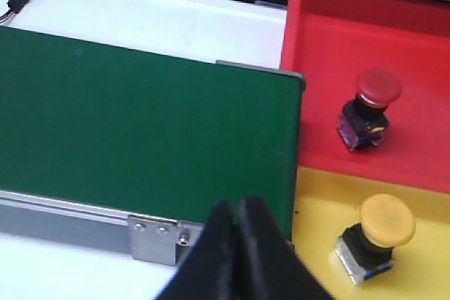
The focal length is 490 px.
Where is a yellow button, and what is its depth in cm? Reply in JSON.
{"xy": [387, 219], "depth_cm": 33.6}
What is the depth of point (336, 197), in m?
0.42
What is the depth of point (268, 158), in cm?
36.5
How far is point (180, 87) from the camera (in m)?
0.40
